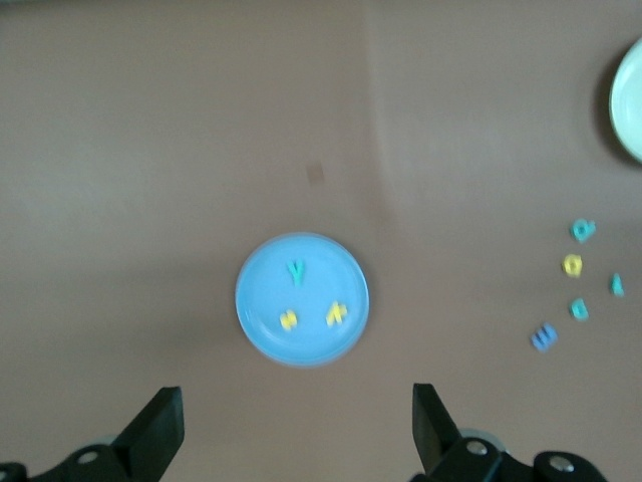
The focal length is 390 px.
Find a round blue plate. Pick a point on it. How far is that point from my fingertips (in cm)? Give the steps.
Where the fingertips would meet: at (299, 392), depth ≈ 16.4 cm
Round blue plate: at (302, 275), depth ≈ 59.5 cm
Forward = object depth - fingertip depth = 59.5 - 16.4 = 43.1 cm
Right of the fingertips ≈ -2.3 cm
Down from the fingertips ≈ -1.6 cm
Distance = sqrt(forward^2 + right^2 + down^2) = sqrt(43.1^2 + (-2.3)^2 + (-1.6)^2) = 43.2 cm
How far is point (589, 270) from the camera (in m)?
0.602
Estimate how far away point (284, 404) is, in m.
0.625
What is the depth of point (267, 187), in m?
0.583
